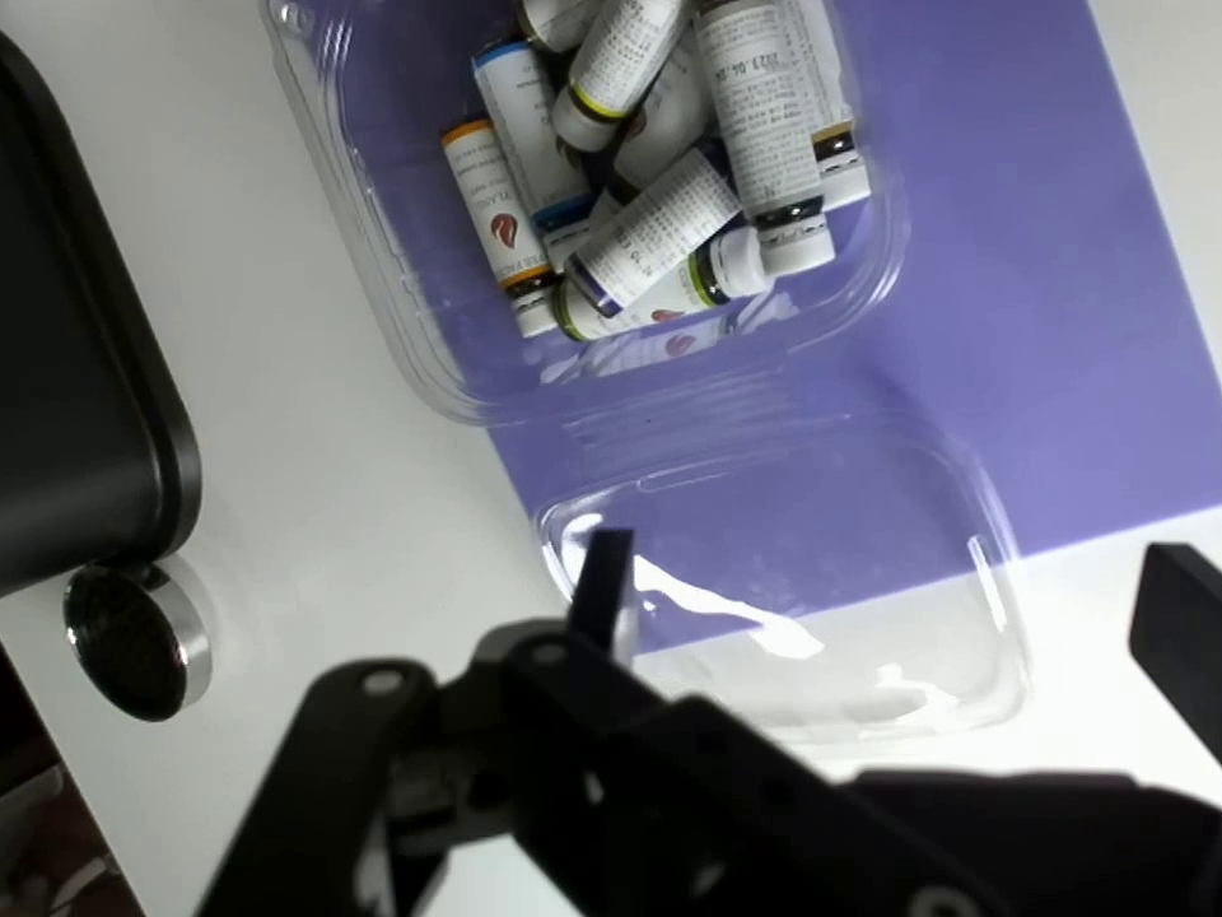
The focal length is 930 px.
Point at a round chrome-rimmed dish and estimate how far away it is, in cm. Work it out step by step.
Pixel: (131, 643)
Edges: (116, 569), (166, 720)
Apparent size = sqrt((166 - 116)^2 + (720 - 569)^2) = 159 px
Actual size: about 8.6 cm
Depth = focal length * actual size / apparent size = 930 * 8.6 / 159 = 50.3 cm
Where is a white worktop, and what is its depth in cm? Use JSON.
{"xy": [303, 473], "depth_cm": 45.5}
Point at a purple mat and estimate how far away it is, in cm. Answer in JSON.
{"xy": [1069, 331], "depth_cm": 29.3}
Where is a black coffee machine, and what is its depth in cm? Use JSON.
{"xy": [10, 331], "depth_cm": 42.1}
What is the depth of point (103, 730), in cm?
60.9
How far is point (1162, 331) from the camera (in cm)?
28.2
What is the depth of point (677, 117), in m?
0.295
